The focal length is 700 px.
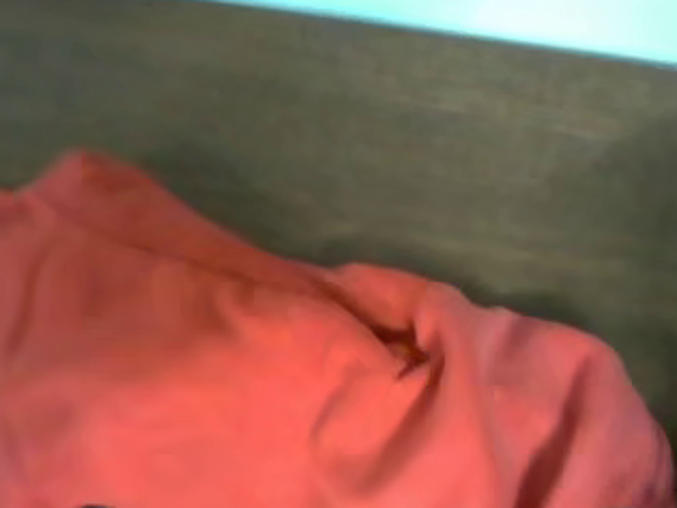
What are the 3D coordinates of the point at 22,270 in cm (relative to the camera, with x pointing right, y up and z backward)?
(-11.1, -0.6, -24.7)

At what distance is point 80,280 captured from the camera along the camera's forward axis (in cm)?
24.0

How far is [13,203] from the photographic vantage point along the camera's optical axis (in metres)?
0.255

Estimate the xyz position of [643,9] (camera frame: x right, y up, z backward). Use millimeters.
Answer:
(108, 86, -248)

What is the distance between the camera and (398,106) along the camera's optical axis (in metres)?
0.276

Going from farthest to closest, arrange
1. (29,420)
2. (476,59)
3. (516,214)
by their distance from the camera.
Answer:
(476,59) > (516,214) > (29,420)

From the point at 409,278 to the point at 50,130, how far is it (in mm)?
163

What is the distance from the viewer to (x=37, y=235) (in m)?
0.248

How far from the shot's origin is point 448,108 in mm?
274

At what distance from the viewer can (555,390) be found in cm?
20.9

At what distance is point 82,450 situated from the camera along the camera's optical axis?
0.223 meters

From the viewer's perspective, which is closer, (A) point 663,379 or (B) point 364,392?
(B) point 364,392

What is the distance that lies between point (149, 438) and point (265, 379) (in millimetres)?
42

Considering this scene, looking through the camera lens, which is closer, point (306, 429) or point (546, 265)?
point (306, 429)

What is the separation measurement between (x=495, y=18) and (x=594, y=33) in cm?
3.7

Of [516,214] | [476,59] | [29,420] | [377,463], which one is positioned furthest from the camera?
[476,59]

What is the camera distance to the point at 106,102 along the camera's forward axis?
0.288 meters

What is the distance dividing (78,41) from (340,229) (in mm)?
142

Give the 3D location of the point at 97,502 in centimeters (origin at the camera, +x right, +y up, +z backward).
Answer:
(-7.6, -7.9, -21.7)

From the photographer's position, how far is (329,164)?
27.0 cm

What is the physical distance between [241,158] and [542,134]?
0.116 meters

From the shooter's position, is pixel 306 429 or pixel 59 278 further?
pixel 59 278

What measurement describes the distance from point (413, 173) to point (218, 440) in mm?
121
